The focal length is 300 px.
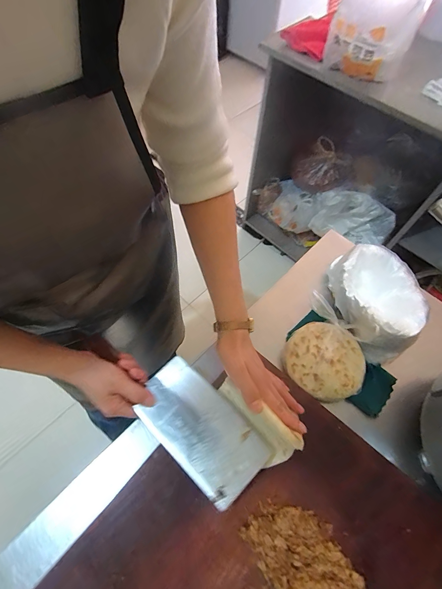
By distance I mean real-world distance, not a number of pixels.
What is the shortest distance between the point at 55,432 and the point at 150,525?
51.10 inches

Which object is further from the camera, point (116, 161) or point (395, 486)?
point (395, 486)

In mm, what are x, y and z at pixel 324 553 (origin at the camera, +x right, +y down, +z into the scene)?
(127, 318, 367)

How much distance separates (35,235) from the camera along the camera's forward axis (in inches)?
9.60

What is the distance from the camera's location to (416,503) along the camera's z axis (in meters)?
0.398

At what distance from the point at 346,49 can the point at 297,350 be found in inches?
31.45

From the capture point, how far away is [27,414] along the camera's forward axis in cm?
143.2

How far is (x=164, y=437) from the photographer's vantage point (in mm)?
401

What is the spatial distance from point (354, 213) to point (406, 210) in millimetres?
184

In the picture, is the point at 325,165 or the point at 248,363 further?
the point at 325,165

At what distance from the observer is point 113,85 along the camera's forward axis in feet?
0.632

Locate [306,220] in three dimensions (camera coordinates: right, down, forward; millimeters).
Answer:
(403, -348, 1408)

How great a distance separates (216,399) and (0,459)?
1.334 meters

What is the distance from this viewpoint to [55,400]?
60.22 inches

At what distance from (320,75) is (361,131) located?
602 mm

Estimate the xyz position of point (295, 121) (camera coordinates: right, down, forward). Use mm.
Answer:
(350, -814, 1405)

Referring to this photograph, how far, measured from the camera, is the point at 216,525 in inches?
15.08

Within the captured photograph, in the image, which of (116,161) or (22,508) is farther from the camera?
(22,508)

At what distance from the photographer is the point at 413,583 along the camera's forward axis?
1.232 feet

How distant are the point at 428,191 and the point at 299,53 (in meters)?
0.618

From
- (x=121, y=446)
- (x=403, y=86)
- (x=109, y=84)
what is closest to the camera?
(x=109, y=84)

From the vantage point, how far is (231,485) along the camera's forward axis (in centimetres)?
37.5

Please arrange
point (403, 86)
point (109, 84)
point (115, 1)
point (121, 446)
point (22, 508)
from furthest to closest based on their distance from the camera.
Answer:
point (22, 508), point (403, 86), point (121, 446), point (109, 84), point (115, 1)
